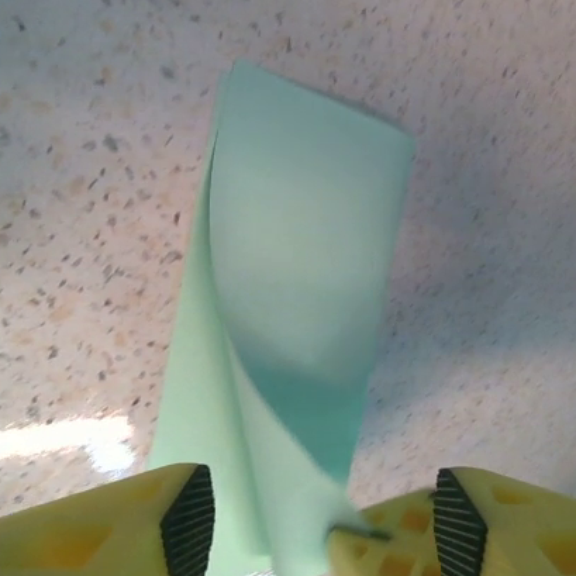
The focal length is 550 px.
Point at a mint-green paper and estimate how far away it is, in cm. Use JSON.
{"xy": [306, 178], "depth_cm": 19.9}
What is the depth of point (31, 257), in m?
0.14
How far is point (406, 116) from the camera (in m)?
0.23
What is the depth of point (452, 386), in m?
0.30
